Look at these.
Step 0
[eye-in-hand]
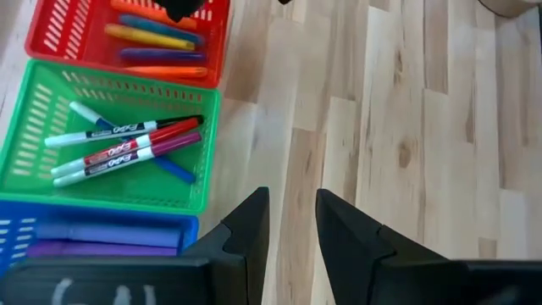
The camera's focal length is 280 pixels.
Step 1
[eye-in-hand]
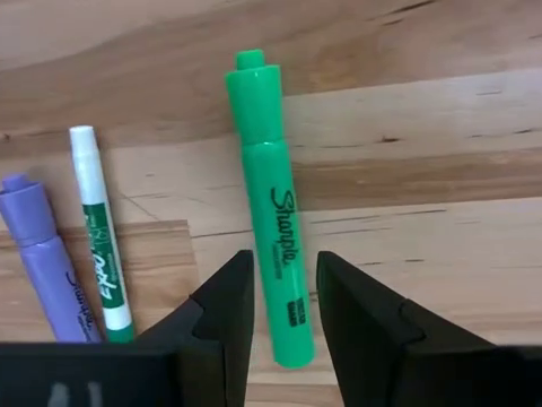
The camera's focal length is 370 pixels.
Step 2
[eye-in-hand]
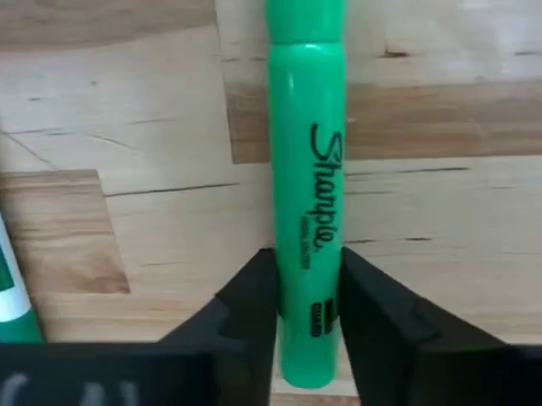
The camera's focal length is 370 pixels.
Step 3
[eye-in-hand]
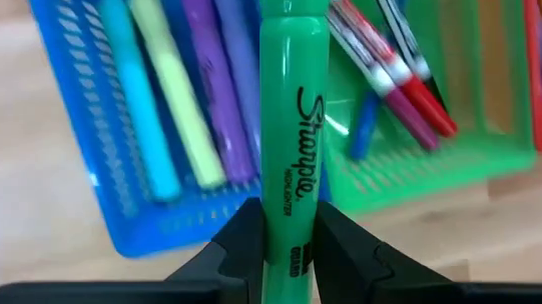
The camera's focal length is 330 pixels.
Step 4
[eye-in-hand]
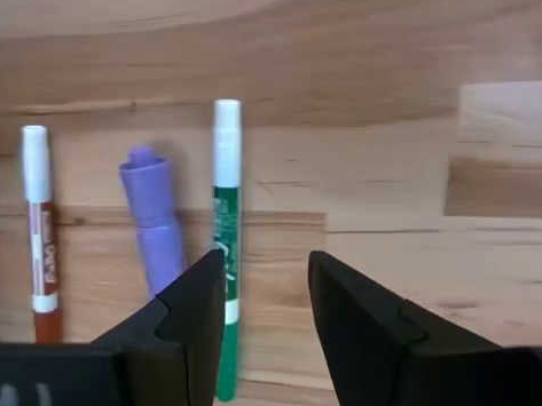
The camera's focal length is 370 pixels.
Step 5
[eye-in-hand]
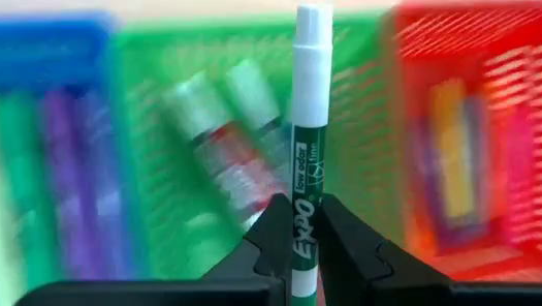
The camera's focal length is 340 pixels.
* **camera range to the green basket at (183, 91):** 16.6 cm
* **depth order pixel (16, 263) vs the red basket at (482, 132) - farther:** The red basket at (482, 132)
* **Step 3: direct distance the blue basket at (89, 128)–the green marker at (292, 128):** 11.9 cm
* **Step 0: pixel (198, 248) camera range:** 6.1 cm
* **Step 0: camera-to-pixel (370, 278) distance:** 6.4 cm
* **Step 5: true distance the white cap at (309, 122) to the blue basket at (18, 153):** 14.0 cm
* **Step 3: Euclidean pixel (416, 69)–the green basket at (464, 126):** 5.0 cm
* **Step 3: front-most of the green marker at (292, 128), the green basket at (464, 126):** The green marker
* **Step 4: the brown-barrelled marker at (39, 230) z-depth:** 15.4 cm
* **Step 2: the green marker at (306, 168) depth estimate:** 7.3 cm
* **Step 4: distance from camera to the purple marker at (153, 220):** 13.4 cm
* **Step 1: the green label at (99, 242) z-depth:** 14.8 cm
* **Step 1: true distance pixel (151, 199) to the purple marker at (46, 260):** 5.1 cm
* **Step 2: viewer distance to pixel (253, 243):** 9.5 cm
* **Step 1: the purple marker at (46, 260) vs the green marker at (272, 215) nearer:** The green marker
